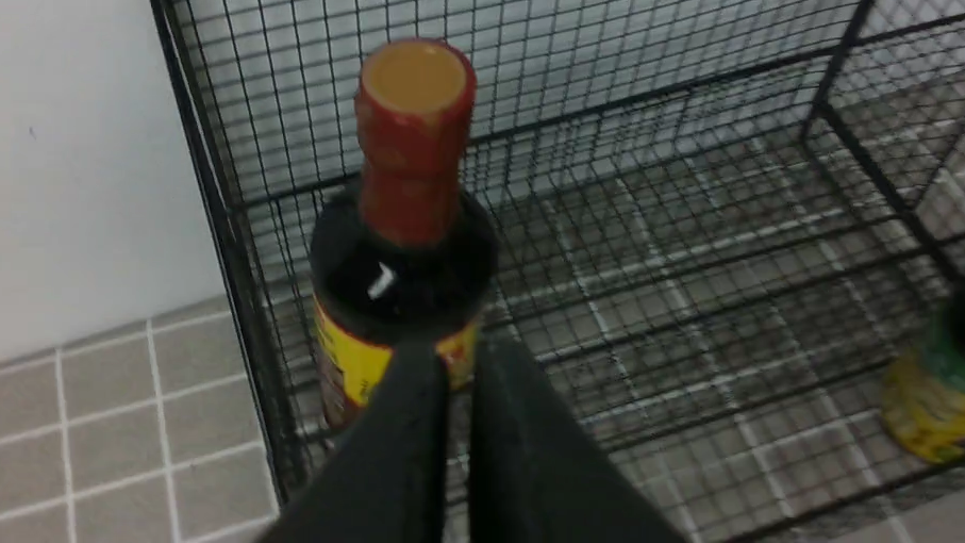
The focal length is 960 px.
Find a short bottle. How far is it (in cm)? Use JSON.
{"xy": [405, 243], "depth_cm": 28.9}
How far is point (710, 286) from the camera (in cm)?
54.2
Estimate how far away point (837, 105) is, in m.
0.615
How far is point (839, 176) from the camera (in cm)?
59.0
